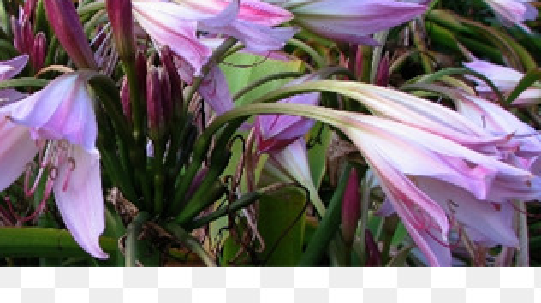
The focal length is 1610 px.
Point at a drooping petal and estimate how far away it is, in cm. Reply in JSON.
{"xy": [81, 196], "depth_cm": 97.3}
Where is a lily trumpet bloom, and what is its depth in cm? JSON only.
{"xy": [26, 141], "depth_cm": 97.0}
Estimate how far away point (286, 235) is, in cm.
121.8
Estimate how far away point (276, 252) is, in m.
1.221
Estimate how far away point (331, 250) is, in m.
1.185
